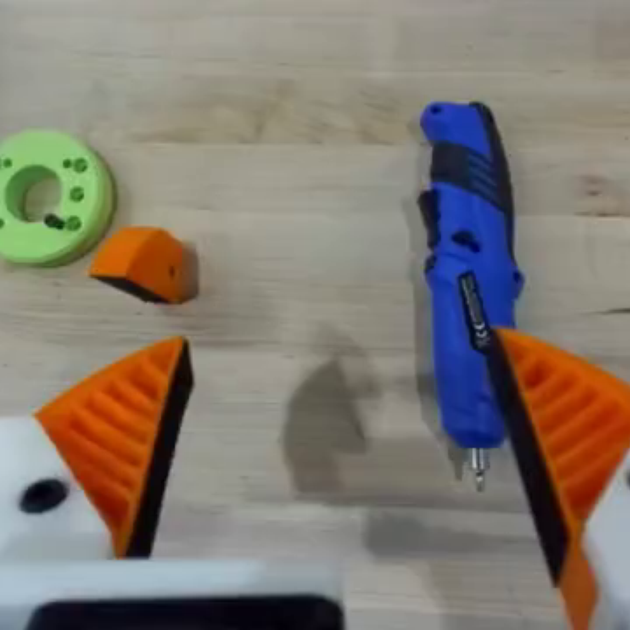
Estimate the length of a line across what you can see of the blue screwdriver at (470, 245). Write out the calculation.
Physical size ≈ 20.1 cm
Opposite edges: (458, 104), (489, 450)
Size in the image = √((489 − 458)² + (450 − 104)²) = 347 px
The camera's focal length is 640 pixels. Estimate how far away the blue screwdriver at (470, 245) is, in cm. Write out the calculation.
Depth = focal length × physical size ÷ size in the image = 640 × 20.1 ÷ 347 = 37.1 cm
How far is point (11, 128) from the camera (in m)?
0.44
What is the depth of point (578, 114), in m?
0.41
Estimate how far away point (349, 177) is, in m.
0.41
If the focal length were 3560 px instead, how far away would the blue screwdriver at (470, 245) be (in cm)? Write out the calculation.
Depth = focal length × physical size ÷ size in the image = 3560 × 20.1 ÷ 347 = 206.2 cm
